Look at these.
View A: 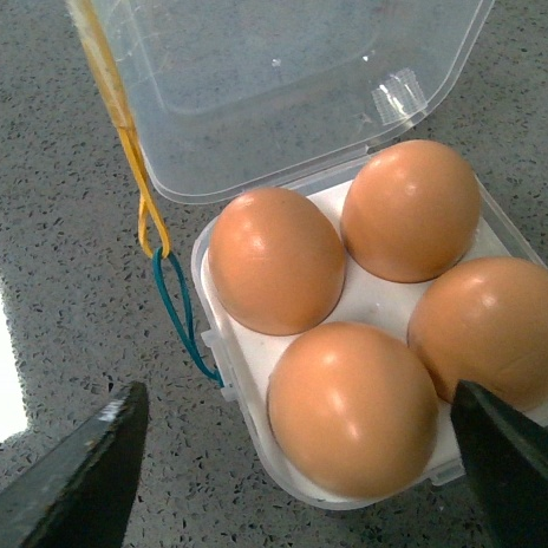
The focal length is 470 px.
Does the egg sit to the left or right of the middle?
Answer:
right
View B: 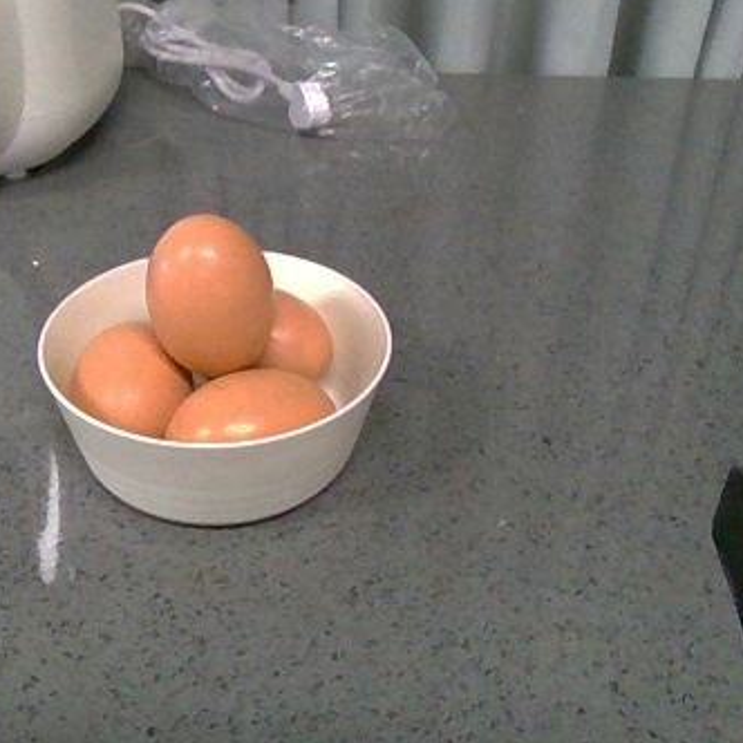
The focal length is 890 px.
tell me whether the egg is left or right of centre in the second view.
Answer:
left
